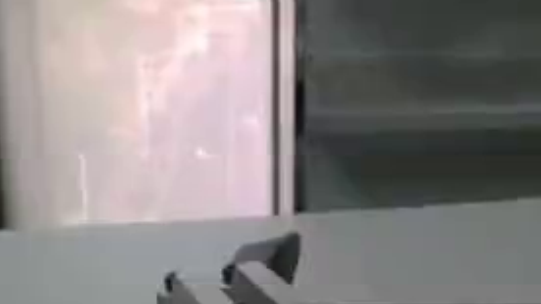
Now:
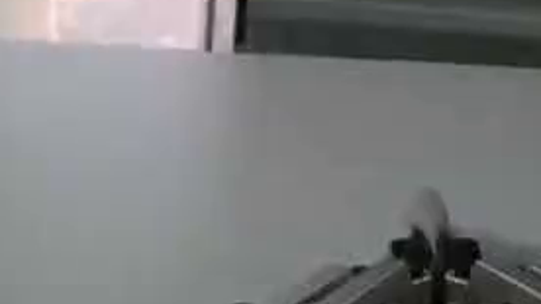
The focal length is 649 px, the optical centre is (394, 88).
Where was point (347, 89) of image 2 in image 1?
[394, 252]
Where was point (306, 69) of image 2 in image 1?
[353, 229]
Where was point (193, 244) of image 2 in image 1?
out of view
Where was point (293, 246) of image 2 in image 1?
out of view
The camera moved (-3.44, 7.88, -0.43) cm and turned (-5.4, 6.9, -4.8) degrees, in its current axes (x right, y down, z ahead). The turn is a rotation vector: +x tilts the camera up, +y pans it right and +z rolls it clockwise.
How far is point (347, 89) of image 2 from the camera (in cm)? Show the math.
Same point in image 1: (394, 252)
Lens distortion: small
Without the rotation = (394, 252) rotated by (5.4, -6.9, 4.8) degrees = (305, 186)
Shift in y = 186 − 89 = 97 px
Pixels from centre = 186 − 88 = 98 px
Depth = (focal length × move down − pixels from centre × move ahead) ÷ shift = (649 × 7.88 − 98 × (-0.43)) ÷ 97 = (5114.12 − (-42.14)) ÷ 97 = 5156.26 ÷ 97 = 53.2 cm
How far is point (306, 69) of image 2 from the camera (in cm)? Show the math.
Same point in image 1: (353, 229)
Lens distortion: small
Without the rotation = (353, 229) rotated by (5.4, -6.9, 4.8) degrees = (266, 161)
Shift in y = 161 − 69 = 92 px
Pixels from centre = 161 − 88 = 73 px
Depth = (focal length × move down − pixels from centre × move ahead) ÷ shift = (649 × 7.88 − 73 × (-0.43)) ÷ 92 = (5114.12 − (-31.39)) ÷ 92 = 5145.51 ÷ 92 = 55.9 cm
